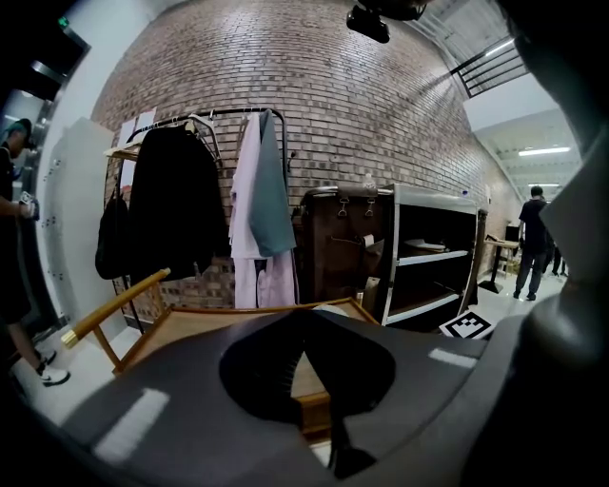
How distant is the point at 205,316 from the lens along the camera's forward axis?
0.356m

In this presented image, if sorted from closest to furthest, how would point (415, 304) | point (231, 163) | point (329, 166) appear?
point (415, 304)
point (231, 163)
point (329, 166)

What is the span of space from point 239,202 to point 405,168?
128.4 cm

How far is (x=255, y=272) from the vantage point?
1.844 ft

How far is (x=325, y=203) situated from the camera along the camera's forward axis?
49.5cm

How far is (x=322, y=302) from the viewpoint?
460 millimetres

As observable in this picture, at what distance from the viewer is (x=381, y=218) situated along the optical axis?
521 mm

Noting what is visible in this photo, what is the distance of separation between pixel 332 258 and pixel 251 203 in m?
0.324

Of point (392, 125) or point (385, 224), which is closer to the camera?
point (385, 224)

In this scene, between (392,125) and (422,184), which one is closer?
(392,125)

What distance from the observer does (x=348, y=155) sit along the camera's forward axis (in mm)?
888

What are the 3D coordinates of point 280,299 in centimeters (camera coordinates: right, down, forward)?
(-9.4, 22.7, 52.4)

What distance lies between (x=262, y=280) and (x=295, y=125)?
0.957 metres

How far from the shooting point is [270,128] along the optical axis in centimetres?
38.9

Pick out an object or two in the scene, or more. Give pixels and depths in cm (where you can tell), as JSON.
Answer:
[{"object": "cart we note hanging garments", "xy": [250, 220], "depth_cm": 39.2}, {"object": "cart shelf", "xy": [184, 320], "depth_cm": 32.2}, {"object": "brick wall", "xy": [333, 104]}]

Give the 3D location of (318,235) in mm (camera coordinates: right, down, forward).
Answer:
(49, -17, 525)

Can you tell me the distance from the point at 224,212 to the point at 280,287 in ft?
1.896

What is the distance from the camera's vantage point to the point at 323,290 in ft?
1.809
